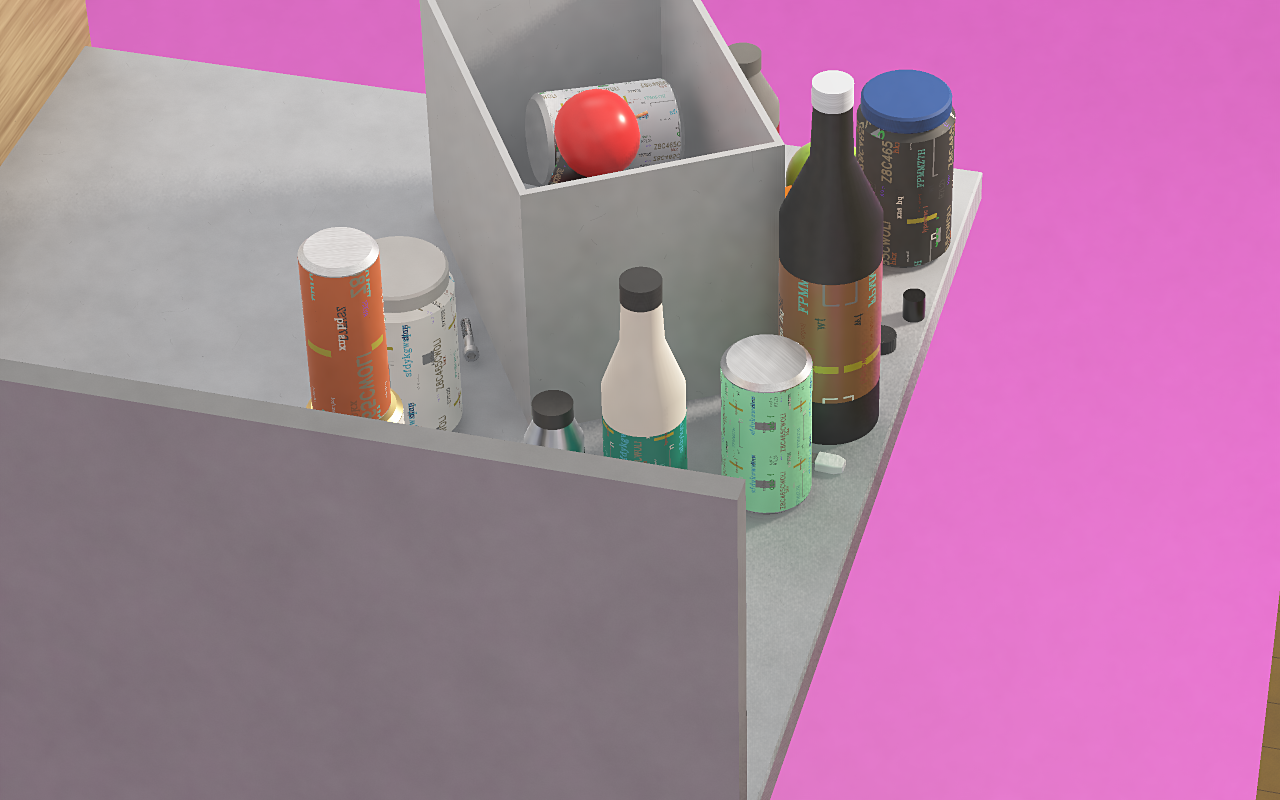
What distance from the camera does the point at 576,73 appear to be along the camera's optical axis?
299.3 centimetres

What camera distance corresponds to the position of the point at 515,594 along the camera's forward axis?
2.321 m

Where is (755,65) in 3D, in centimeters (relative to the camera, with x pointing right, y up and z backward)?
(9.0, 26.2, -292.1)

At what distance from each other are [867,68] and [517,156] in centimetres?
183.0

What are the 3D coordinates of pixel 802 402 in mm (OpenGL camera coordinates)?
(117, -2, -2681)

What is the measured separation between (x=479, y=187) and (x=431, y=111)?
0.518 ft

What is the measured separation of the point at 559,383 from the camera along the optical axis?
110.04 inches

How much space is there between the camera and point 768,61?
4816 millimetres

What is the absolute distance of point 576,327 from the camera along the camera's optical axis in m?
2.767

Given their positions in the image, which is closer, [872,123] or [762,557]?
[762,557]

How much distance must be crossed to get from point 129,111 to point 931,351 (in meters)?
1.419

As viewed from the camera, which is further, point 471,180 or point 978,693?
point 978,693

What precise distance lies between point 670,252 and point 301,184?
447 mm

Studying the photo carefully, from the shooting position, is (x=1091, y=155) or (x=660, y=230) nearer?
(x=660, y=230)

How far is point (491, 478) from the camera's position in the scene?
2266 millimetres

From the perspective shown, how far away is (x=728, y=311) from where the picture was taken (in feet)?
9.189

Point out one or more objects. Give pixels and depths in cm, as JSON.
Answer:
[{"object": "jar", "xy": [909, 162], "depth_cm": 289.6}, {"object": "cap", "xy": [914, 305], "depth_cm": 290.1}]

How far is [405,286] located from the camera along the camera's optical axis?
272.4 cm
